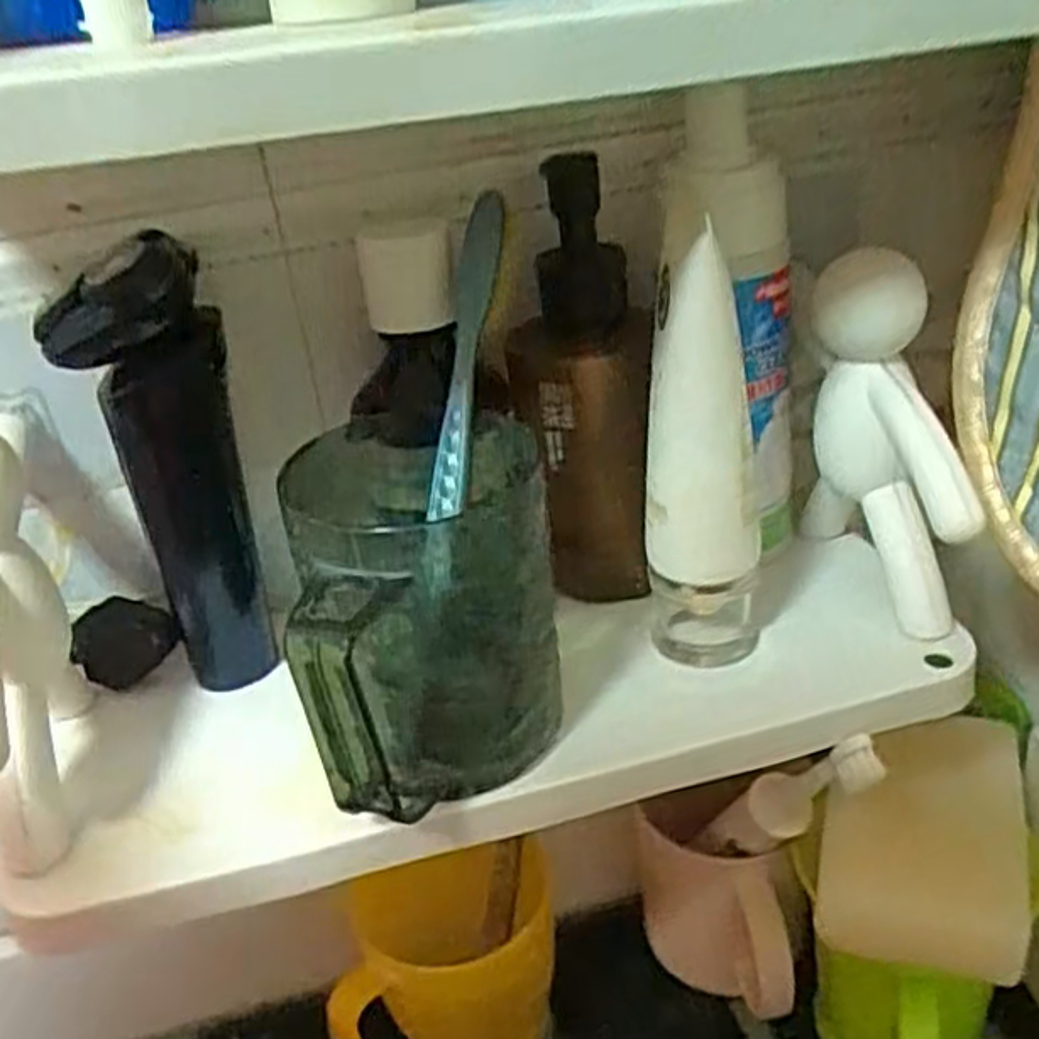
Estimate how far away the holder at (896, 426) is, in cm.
36.4
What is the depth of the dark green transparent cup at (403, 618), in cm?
32.7
